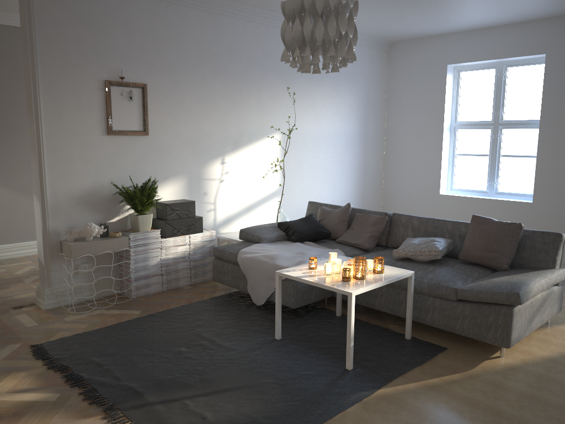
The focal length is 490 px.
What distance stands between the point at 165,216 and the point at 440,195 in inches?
153

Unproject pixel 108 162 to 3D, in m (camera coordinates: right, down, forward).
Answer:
(-1.55, -0.51, 4.35)

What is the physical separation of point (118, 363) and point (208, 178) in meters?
2.44

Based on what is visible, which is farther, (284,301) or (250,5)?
(250,5)

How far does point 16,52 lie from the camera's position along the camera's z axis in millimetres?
5624

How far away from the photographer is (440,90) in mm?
6548

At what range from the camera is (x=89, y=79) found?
13.6 ft

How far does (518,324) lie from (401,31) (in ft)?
14.3

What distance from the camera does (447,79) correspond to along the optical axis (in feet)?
21.3

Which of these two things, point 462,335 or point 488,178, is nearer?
point 462,335

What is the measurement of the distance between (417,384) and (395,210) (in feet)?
15.1

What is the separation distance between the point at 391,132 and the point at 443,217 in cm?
146

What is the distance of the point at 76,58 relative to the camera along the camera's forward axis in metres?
4.05

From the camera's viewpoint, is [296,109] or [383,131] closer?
[296,109]

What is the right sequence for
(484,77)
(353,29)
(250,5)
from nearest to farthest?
1. (353,29)
2. (250,5)
3. (484,77)

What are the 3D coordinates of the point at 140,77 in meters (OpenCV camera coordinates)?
(-1.29, -1.30, 4.46)

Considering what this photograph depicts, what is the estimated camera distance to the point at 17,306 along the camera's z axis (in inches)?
164

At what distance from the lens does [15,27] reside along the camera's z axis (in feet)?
18.3

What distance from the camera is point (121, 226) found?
4.50 m

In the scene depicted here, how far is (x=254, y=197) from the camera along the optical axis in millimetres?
5598

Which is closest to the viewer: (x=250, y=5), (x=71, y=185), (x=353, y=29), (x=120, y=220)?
(x=353, y=29)

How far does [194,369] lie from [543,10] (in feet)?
16.6

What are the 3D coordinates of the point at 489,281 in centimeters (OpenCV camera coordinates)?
(142, 43, 336)
